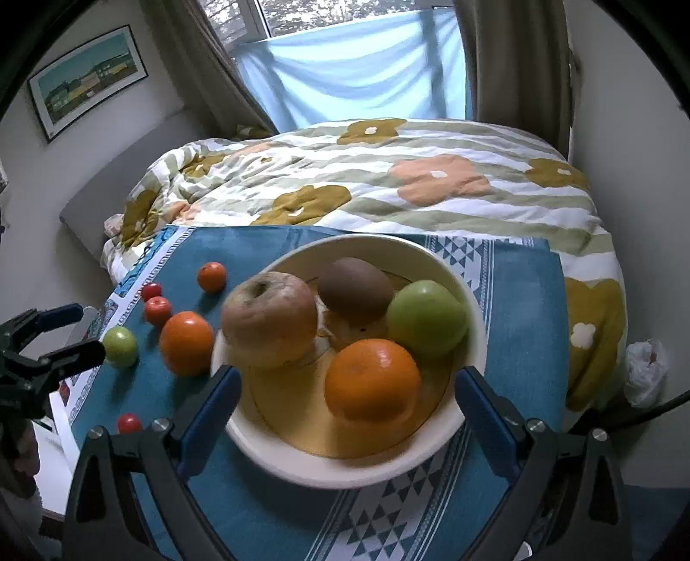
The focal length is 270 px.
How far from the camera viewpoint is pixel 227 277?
11.66 inches

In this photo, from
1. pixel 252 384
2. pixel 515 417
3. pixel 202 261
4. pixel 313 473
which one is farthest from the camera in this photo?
pixel 202 261

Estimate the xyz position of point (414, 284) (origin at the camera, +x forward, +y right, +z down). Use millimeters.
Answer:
(169, 45, -6)

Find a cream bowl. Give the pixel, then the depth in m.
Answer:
(475, 334), 0.152 m

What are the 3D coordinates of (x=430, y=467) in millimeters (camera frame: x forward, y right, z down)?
(137, 54, 111)

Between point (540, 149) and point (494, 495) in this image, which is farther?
point (540, 149)

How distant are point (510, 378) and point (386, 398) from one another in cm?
9.8

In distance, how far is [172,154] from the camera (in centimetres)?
91.3

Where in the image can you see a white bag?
(644,373)

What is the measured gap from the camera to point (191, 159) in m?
1.072

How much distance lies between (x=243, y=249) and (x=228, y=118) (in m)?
1.684

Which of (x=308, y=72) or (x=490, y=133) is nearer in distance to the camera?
(x=490, y=133)

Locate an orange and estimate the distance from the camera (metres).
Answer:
[371, 380], 0.132 metres

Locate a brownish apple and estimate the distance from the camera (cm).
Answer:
(270,319), 15.9 cm

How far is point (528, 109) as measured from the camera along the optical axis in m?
0.760

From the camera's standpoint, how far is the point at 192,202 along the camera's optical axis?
990 mm

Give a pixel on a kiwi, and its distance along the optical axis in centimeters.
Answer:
(355, 289), 19.1 centimeters

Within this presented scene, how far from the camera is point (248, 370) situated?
0.201 metres

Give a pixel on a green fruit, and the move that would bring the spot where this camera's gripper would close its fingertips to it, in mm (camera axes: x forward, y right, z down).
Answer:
[426, 317], offset (22, 47, -23)

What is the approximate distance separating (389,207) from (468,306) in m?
0.506

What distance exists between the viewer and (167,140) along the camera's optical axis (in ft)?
3.748

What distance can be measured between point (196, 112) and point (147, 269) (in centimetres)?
163.2

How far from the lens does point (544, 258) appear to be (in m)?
0.200
